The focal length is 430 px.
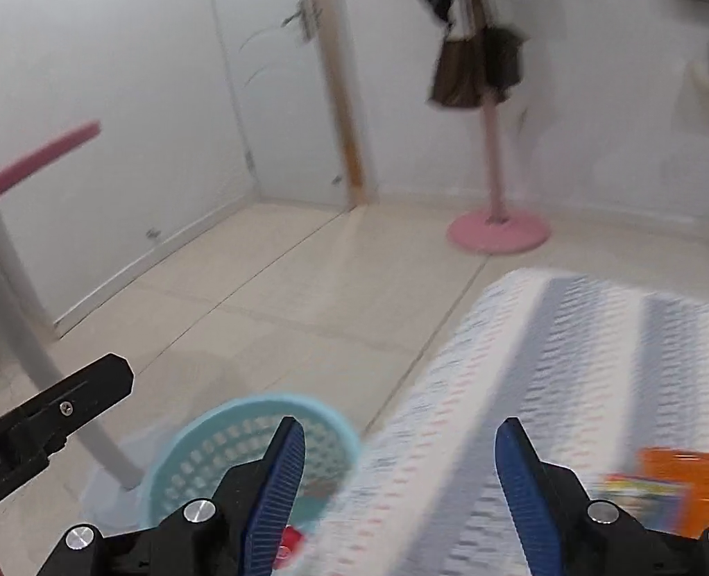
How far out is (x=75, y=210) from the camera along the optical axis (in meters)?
1.651

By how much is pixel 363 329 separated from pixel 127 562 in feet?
3.676

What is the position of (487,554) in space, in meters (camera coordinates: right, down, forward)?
(0.085, 0.177, 0.234)

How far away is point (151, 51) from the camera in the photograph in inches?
68.19

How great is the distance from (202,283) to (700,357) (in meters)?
1.669

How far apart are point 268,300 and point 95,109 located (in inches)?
50.93

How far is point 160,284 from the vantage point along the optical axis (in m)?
1.779

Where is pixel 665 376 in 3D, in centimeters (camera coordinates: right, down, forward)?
(29.0, 7.8, 31.7)

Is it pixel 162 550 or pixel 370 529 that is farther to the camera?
pixel 370 529

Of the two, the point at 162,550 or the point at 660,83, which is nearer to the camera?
the point at 162,550

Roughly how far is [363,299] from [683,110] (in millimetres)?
1287

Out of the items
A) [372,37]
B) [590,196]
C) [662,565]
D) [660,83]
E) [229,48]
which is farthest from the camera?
[229,48]

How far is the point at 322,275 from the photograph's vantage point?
150.1 centimetres

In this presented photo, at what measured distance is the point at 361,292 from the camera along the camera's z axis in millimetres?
1345

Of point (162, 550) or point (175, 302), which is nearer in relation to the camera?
point (162, 550)

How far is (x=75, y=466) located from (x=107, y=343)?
0.611 m

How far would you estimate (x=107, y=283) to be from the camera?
182.0 centimetres

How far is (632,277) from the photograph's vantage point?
44.15 inches

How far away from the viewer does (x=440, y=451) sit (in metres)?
0.318

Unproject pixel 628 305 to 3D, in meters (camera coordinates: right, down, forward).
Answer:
(0.300, 0.013, 0.401)

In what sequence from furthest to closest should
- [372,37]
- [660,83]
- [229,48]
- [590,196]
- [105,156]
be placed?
[229,48] → [105,156] → [372,37] → [590,196] → [660,83]

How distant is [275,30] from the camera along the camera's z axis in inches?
67.75

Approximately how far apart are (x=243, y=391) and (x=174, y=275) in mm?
993
